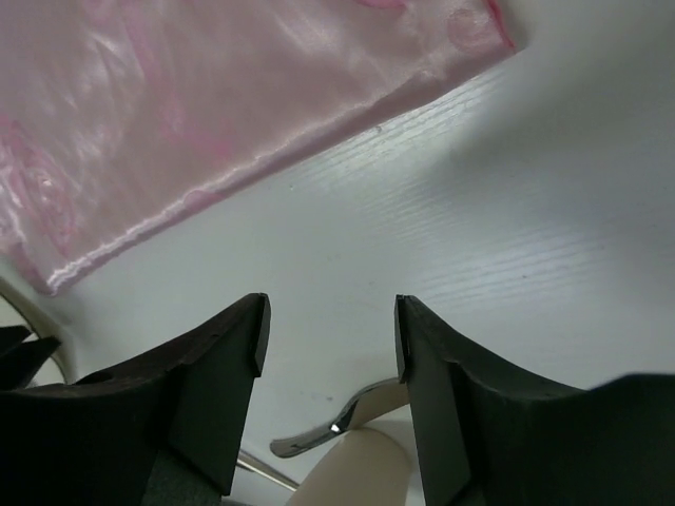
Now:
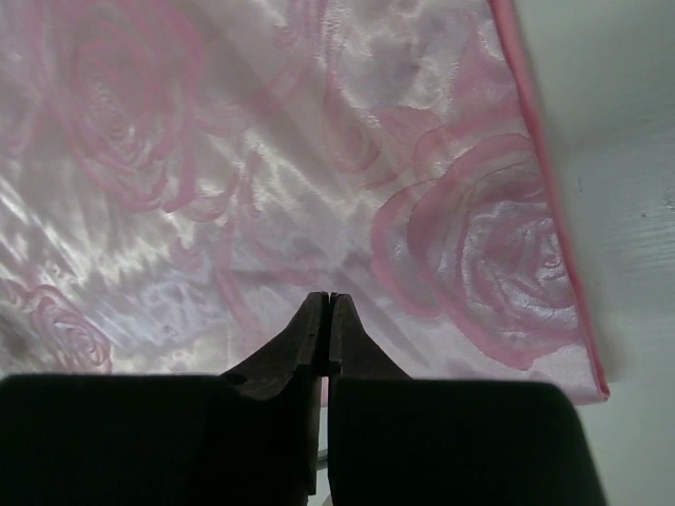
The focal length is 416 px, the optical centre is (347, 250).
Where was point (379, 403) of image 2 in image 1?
on the gripper
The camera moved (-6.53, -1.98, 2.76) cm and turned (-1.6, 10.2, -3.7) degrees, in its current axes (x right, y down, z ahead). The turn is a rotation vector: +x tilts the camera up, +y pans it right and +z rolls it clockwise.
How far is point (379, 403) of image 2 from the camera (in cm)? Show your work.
Same point in image 1: it moves with the camera, so can't triangulate
Depth by eye: about 3.2 cm
